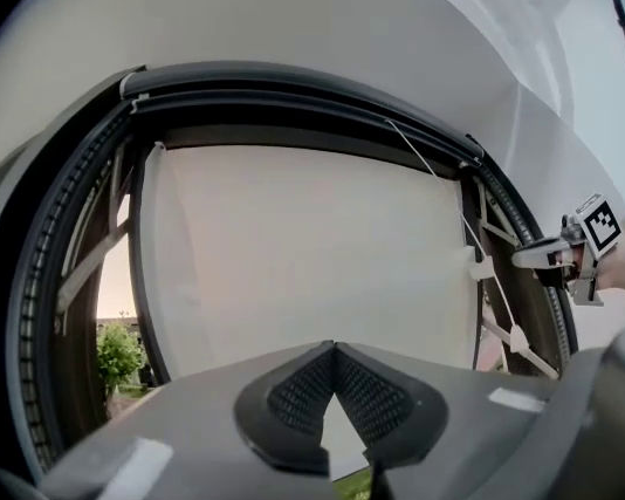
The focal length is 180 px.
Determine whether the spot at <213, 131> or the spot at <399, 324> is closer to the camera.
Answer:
the spot at <213, 131>
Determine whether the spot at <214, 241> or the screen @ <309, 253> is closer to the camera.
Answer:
the spot at <214, 241>
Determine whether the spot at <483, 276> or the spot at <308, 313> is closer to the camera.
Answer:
the spot at <308, 313>
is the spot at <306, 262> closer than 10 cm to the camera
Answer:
no
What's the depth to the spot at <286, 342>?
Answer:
28 cm
